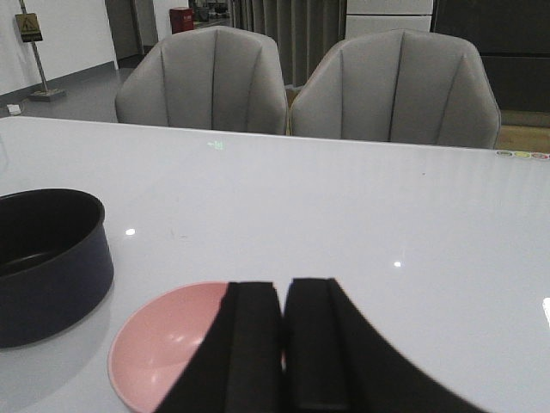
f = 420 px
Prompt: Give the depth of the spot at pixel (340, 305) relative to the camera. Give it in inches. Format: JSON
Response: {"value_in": 4.1}

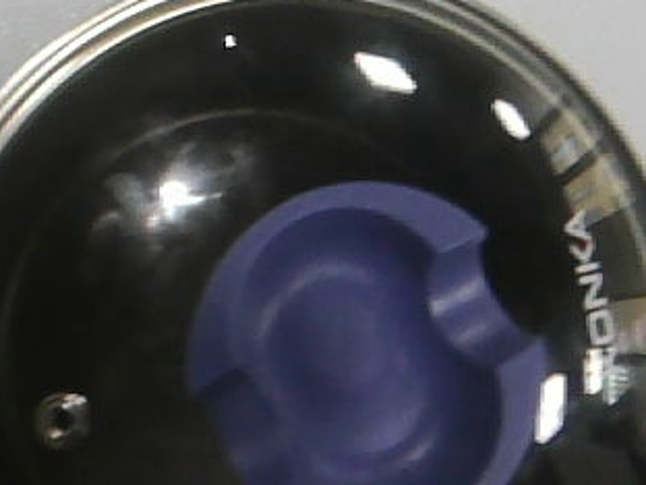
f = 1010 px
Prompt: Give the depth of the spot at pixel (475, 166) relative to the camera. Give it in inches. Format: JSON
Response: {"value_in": 10.2}

